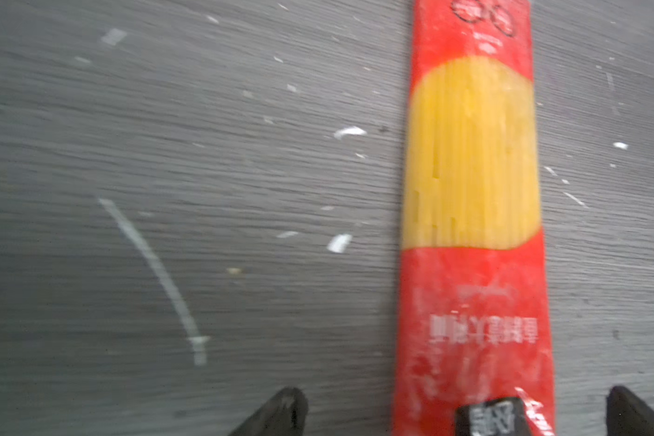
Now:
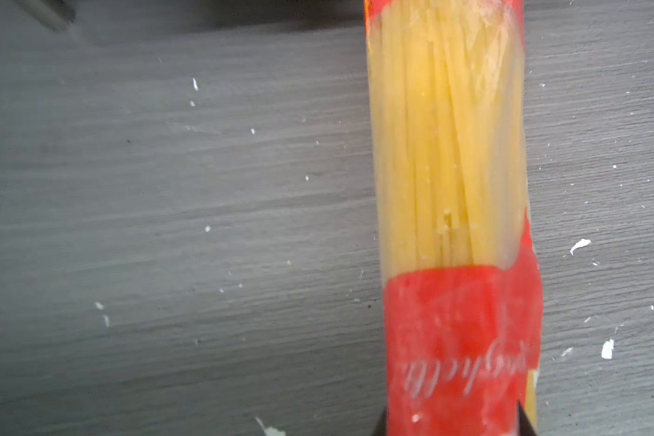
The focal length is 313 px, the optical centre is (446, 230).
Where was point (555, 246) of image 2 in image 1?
[321, 126]
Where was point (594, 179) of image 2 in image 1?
[396, 76]
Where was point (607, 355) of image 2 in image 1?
[336, 251]
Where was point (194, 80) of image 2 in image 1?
out of view
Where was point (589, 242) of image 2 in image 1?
[363, 134]
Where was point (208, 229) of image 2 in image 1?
out of view
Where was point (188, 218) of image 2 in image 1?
out of view
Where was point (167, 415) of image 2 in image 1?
out of view
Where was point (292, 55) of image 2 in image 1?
out of view
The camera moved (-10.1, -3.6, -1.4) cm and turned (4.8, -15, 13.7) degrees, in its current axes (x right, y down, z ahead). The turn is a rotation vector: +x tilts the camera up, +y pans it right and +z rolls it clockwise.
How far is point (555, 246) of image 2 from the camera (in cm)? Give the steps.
Same point in image 1: (321, 126)
Lens distortion: small
With the camera's turn undone = (321, 126) rotated by (-4.8, 15, -13.7) degrees = (394, 181)
Shift in x = 394 - 555 = -161 px
Pixels from centre = 394 - 446 = -52 px
Depth = (focal length · move right - pixels from centre · move ahead) / shift = (313 · (-10.1) - (-52) · (-1.4)) / (-161) = (-3161.3 - 72.8) / (-161) = -3234.1 / (-161) = 20.1 cm
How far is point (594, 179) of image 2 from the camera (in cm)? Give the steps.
Same point in image 1: (396, 76)
Lens distortion: small, but non-square pixels can throw off triangulation
Depth ≈ 22.0 cm
